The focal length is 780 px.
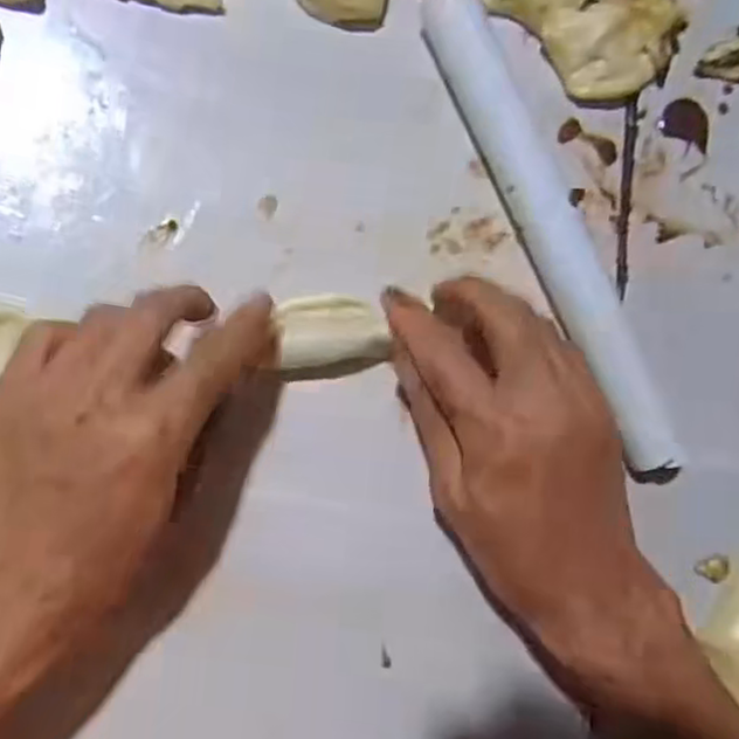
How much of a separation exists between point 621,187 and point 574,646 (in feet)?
0.701

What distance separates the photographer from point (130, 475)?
0.262 m

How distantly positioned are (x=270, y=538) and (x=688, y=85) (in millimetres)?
320

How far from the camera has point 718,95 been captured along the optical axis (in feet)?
1.315

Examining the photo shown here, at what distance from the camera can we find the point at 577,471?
0.305 meters

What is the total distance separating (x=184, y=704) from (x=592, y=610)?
24.4 cm

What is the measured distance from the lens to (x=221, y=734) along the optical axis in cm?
42.8

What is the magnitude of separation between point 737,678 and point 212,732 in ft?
0.882

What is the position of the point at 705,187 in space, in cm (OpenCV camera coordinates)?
(15.8, -8.7, 40.0)

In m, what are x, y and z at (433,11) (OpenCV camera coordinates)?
(0.026, -0.159, 0.358)

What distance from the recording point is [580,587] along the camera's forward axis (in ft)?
1.015

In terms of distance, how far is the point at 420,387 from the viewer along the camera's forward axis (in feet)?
1.071

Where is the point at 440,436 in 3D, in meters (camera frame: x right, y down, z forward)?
(0.027, 0.027, 0.320)

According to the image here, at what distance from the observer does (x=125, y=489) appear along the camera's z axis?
0.262 m

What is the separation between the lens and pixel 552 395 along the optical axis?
1.015ft

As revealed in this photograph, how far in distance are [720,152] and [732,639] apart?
23.3 cm

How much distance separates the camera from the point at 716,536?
40.2 centimetres
